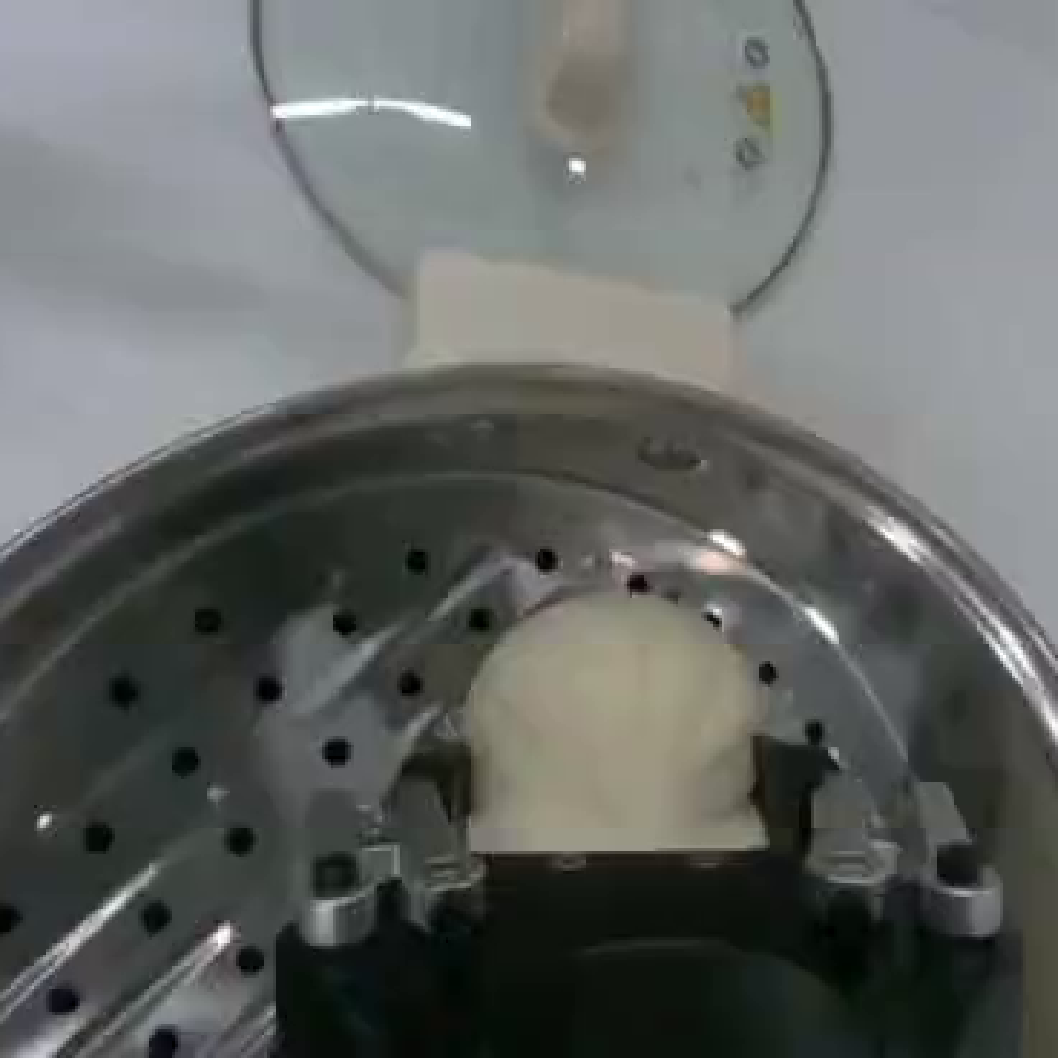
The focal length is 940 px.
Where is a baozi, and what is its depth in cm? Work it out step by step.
Location: (613, 728)
Edge pixels: (464, 725), (760, 719)
Apparent size = √((760 - 464)² + (725 - 719)²) = 296 px
Actual size ≈ 5.9 cm
Depth = focal length · actual size / apparent size = 940 · 5.9 / 296 = 18.7 cm
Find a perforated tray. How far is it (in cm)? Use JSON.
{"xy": [194, 792], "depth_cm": 22.3}
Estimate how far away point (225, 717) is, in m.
0.23
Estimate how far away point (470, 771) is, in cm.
18.2
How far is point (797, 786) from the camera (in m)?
0.17
